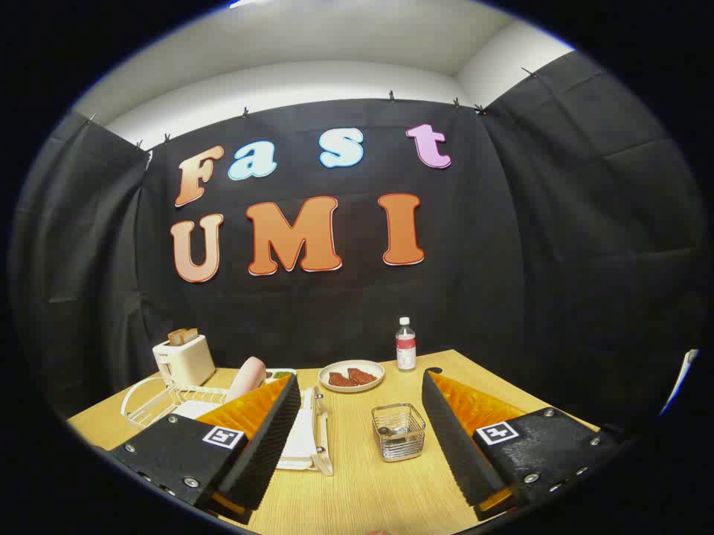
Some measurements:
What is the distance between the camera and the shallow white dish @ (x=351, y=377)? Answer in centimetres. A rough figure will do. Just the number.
66
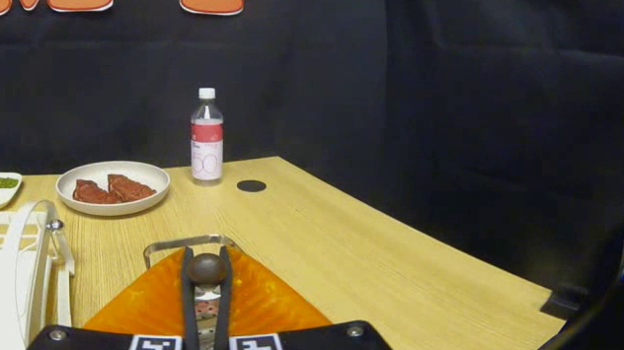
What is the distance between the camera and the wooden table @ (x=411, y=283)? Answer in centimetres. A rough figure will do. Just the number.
34
